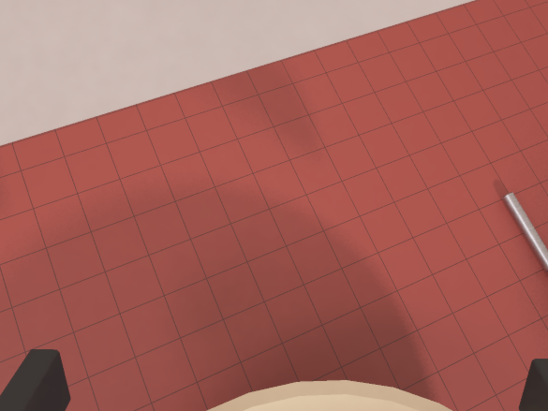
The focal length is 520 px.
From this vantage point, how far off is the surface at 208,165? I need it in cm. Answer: roughly 17.2 cm
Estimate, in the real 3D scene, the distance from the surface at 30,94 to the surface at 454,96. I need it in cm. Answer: roughly 100.3 cm
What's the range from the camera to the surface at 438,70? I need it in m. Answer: roughly 0.195 m
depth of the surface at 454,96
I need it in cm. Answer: roughly 19.2 cm
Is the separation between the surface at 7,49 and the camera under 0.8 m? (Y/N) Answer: N
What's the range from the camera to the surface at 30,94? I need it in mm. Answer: roughly 1022 mm
